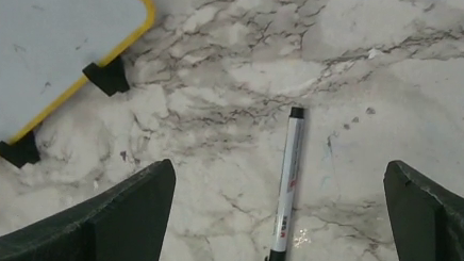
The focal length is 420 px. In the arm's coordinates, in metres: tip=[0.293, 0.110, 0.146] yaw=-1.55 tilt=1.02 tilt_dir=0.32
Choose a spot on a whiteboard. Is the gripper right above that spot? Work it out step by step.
Whiteboard: at (43, 7)
Spot straight below the gripper: (377, 161)
Offset right in the picture ~ -0.228 m
Offset up in the picture ~ 0.117 m
Picture right, in the arm's axes = (cos(yaw), sin(yaw)) = (cos(-1.55), sin(-1.55)) = (0.021, -1.000)
Picture up, in the arm's axes = (-sin(yaw), cos(yaw)) = (1.000, 0.021)
Move = offset right * picture right + offset up * picture up = -0.228 * (0.021, -1.000) + 0.117 * (1.000, 0.021) = (0.112, 0.230) m
Target = tip + move = (0.293, 0.110) + (0.112, 0.230) = (0.405, 0.340) m
Distance to move = sqrt(0.112**2 + 0.230**2) = 0.256 m
Lined up (within 0.02 m)? 0.256 >= 0.02, so no
